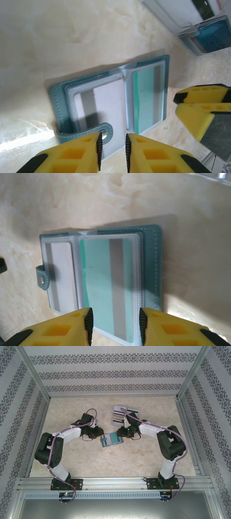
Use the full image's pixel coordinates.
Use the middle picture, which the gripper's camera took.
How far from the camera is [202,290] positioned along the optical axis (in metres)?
0.094

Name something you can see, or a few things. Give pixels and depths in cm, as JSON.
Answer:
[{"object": "whitish striped card", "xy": [61, 277], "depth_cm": 16.0}]

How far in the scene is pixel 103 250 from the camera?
117 millimetres

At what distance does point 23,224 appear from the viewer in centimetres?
21.2

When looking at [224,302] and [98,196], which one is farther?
[98,196]

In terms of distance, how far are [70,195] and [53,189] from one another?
1.14 inches

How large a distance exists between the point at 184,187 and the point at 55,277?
0.153 metres

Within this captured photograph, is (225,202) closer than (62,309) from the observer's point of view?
Yes

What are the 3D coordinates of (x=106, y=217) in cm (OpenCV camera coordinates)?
(-0.8, -3.9, 12.7)

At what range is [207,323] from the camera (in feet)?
0.315

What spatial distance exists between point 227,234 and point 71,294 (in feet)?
0.474

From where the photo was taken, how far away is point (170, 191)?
95 millimetres

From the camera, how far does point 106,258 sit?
0.117 m

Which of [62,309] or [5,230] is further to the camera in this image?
[5,230]

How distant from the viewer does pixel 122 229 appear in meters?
0.118

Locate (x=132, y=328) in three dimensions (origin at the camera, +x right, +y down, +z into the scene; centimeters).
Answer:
(1.4, 5.5, 11.4)

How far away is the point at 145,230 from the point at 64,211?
98 mm

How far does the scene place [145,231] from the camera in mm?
104
